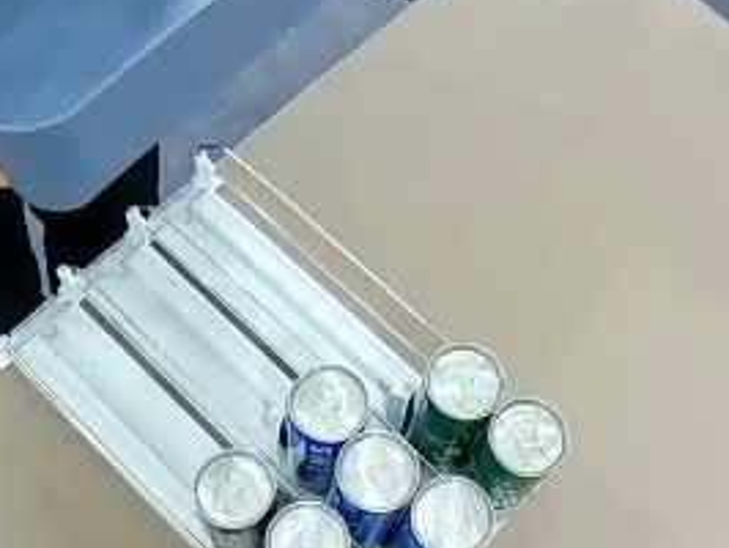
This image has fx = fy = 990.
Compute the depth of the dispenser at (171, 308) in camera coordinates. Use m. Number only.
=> 0.77
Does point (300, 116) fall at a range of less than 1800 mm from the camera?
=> Yes.
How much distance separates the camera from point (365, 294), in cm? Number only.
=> 79
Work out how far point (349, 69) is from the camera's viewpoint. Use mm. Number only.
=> 892
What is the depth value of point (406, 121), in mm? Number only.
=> 872
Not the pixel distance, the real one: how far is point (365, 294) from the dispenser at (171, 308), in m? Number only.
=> 0.16
